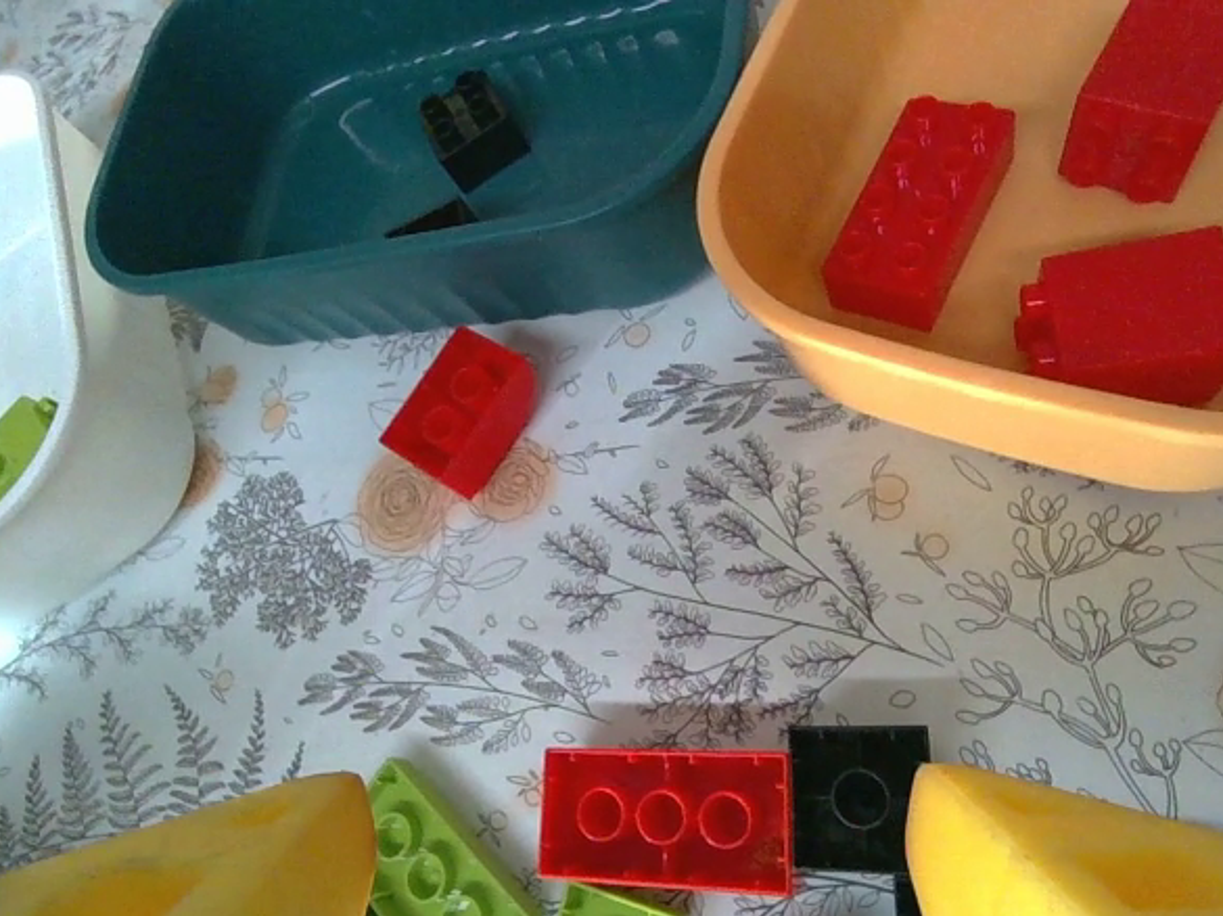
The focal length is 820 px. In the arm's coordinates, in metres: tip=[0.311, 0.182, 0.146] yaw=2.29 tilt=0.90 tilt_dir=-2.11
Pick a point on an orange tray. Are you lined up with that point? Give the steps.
Orange tray: pixel (837, 67)
Where the gripper would land if lowered straight down: (807, 828)
Error right in the picture ≈ 0.034 m
Error up in the picture ≈ 0.207 m
Picture right, in the arm's axes = (cos(yaw), sin(yaw)) = (cos(2.29), sin(2.29)) = (-0.659, 0.752)
Picture up, in the arm's axes = (-sin(yaw), cos(yaw)) = (-0.752, -0.659)
Move = error right · picture right + error up · picture up = 0.034 · (-0.659, 0.752) + 0.207 · (-0.752, -0.659) = (-0.178, -0.111) m
New position = tip + move = (0.311, 0.182) + (-0.178, -0.111) = (0.133, 0.071) m
Length of the move = √((-0.178)² + (-0.111)²) = 0.210 m
Lined up (within 0.02 m)? 0.210 ≥ 0.02, so no
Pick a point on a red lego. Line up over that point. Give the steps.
Red lego: pixel (910, 229)
Where the gripper would land if lowered straight down: (807, 828)
Error right in the picture ≈ 0.045 m
Error up in the picture ≈ 0.155 m
Picture right, in the arm's axes = (cos(yaw), sin(yaw)) = (cos(2.29), sin(2.29)) = (-0.659, 0.752)
Picture up, in the arm's axes = (-sin(yaw), cos(yaw)) = (-0.752, -0.659)
Move = error right · picture right + error up · picture up = 0.045 · (-0.659, 0.752) + 0.155 · (-0.752, -0.659) = (-0.146, -0.068) m
New position = tip + move = (0.311, 0.182) + (-0.146, -0.068) = (0.165, 0.114) m
Length of the move = √((-0.146)² + (-0.068)²) = 0.161 m
Already lined up (within 0.02 m)? 0.161 ≥ 0.02, so no
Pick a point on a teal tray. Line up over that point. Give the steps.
Teal tray: pixel (270, 151)
Where the gripper would land if lowered straight down: (807, 828)
Error right in the picture ≈ -0.210 m
Error up in the picture ≈ 0.285 m
Picture right, in the arm's axes = (cos(yaw), sin(yaw)) = (cos(2.29), sin(2.29)) = (-0.659, 0.752)
Picture up, in the arm's axes = (-sin(yaw), cos(yaw)) = (-0.752, -0.659)
Move = error right · picture right + error up · picture up = -0.210 · (-0.659, 0.752) + 0.285 · (-0.752, -0.659) = (-0.076, -0.346) m
New position = tip + move = (0.311, 0.182) + (-0.076, -0.346) = (0.235, -0.164) m
Length of the move = √((-0.076)² + (-0.346)²) = 0.354 m
Already lined up (within 0.02 m)? 0.354 ≥ 0.02, so no
